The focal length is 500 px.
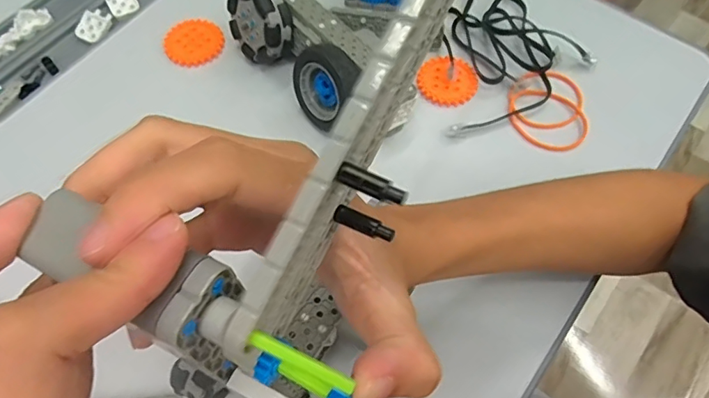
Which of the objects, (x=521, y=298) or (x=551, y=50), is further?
(x=551, y=50)

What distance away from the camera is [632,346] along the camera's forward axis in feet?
3.01

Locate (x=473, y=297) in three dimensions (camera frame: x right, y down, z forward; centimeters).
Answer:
(8.5, 7.1, 35.3)

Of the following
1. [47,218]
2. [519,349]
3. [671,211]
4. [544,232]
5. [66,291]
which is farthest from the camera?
[519,349]

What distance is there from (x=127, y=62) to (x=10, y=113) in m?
0.10

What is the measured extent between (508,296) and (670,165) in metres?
1.02

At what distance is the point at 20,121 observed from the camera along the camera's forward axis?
42.5 cm

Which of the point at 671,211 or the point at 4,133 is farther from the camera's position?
the point at 4,133

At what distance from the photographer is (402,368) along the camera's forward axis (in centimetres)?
14.8

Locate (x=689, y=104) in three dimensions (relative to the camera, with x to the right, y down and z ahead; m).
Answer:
(0.283, -0.078, 0.431)

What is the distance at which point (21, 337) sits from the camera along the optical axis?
97 millimetres

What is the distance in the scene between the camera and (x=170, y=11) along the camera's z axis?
1.578ft

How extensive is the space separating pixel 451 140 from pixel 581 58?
14.2 cm

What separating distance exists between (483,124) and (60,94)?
35.3cm

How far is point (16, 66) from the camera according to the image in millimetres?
453

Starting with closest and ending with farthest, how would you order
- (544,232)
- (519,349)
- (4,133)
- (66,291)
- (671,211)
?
(66,291) → (544,232) → (671,211) → (519,349) → (4,133)

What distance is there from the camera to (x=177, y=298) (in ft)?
0.41

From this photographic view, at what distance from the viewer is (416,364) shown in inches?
5.91

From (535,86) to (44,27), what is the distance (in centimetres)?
43.8

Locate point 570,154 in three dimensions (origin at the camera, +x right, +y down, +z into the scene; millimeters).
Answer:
(175, -34, 411)

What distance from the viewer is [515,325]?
34.3cm

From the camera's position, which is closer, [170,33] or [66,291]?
[66,291]

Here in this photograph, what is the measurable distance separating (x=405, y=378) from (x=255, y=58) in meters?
0.36
